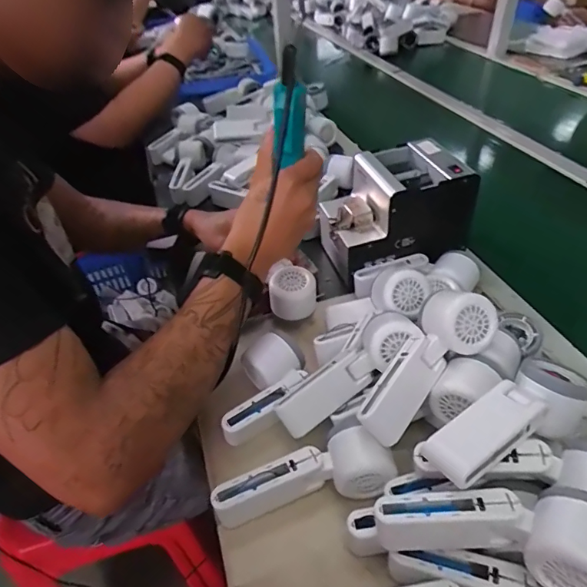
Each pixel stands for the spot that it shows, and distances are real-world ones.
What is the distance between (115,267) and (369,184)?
34.69 inches

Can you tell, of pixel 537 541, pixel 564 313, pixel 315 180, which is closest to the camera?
pixel 537 541

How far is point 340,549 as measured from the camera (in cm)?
39.4

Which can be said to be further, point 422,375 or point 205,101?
point 205,101

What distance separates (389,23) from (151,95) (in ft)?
2.49

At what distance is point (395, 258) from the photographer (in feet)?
1.99

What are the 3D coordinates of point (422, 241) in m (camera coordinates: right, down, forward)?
(0.170, -0.068, 0.593)

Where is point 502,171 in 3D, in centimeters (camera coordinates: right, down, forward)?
(64.6, -37.6, 139.2)

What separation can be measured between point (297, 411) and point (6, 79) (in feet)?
1.64

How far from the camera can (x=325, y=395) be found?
450 mm

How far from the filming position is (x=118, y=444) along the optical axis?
0.35 meters

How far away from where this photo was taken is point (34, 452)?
332mm

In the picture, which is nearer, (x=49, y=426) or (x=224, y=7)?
(x=49, y=426)

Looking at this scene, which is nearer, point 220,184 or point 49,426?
point 49,426

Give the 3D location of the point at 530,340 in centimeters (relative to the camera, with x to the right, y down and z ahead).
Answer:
(25.2, 5.0, 48.0)

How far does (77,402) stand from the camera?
0.34 meters

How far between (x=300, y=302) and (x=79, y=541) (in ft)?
1.44

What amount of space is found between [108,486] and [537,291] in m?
1.49

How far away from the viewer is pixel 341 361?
0.46 m

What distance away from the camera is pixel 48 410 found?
0.33m

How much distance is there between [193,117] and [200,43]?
0.22 meters

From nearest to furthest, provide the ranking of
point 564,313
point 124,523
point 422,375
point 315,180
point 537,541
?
1. point 537,541
2. point 422,375
3. point 315,180
4. point 124,523
5. point 564,313

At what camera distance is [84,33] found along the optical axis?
66.6 cm
